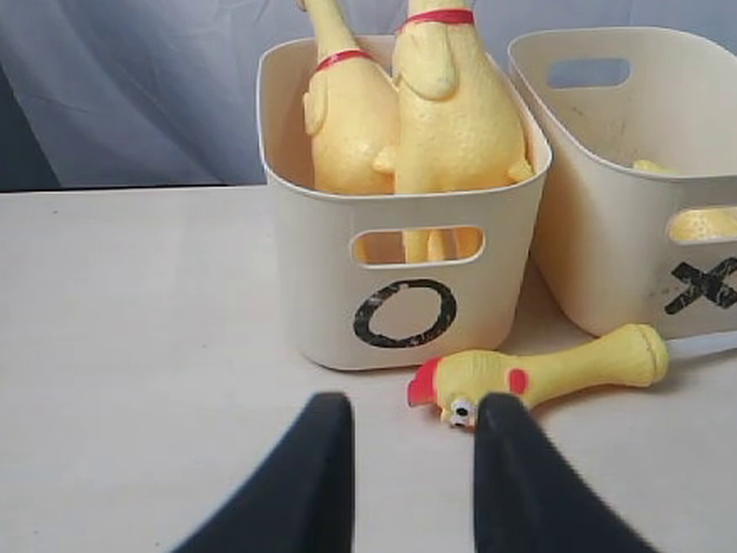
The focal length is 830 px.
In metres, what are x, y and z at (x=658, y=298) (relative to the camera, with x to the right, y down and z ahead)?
(0.193, 0.015, 0.545)

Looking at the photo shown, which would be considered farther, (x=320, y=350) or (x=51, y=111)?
(x=51, y=111)

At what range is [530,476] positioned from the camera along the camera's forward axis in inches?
3.61

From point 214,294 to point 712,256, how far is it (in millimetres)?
348

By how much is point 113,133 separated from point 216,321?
19.41 inches

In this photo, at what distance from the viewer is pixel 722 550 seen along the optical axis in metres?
0.446

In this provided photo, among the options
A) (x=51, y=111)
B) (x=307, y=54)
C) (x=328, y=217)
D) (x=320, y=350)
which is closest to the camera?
(x=328, y=217)

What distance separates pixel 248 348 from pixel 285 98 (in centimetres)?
18.8

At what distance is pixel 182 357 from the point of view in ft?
1.852

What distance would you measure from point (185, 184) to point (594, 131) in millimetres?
526

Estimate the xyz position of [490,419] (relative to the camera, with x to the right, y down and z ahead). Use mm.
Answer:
(16, 18, 107)

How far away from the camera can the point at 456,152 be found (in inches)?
19.94

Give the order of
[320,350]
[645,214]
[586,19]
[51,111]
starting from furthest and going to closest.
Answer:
[51,111] > [586,19] > [320,350] > [645,214]

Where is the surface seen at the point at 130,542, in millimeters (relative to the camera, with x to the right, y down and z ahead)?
(-124, 138, 451)

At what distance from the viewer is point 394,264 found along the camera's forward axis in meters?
0.489

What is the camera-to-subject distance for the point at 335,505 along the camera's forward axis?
0.331 feet

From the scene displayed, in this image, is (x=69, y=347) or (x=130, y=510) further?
(x=69, y=347)

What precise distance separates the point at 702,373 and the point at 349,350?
238 mm

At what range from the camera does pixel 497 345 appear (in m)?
0.564

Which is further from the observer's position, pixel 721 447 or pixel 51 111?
pixel 51 111

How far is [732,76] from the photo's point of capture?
2.091 ft

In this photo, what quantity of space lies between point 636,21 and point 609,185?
1.329 feet

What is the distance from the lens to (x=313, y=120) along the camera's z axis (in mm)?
594
